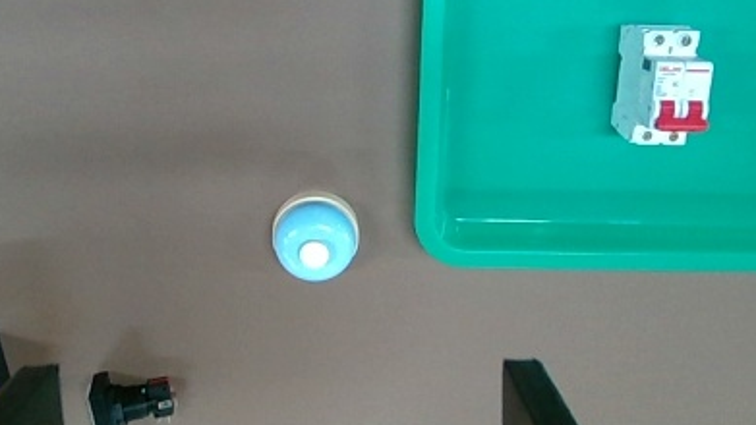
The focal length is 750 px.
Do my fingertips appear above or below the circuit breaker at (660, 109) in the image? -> below
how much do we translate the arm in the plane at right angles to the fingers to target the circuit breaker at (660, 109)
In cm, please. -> right by 22.0 cm, up by 2.1 cm
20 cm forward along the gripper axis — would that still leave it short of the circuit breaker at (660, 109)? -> yes
